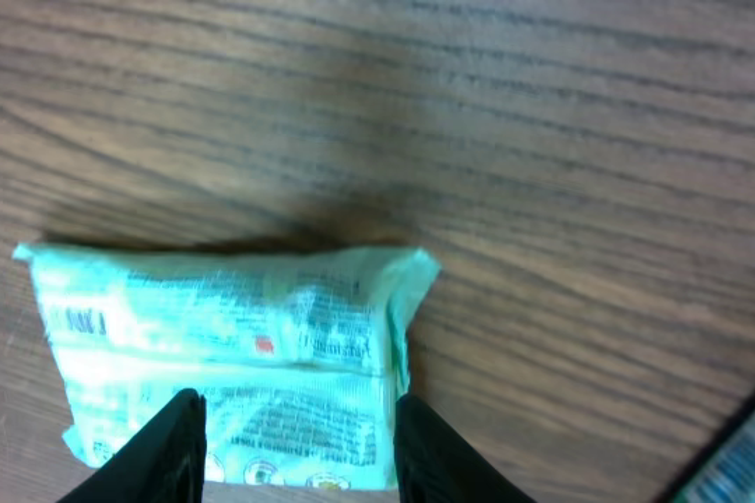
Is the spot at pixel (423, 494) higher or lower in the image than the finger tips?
lower
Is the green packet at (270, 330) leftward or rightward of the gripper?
left
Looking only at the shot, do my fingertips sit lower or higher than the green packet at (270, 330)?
lower
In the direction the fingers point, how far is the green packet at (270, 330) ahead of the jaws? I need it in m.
0.034
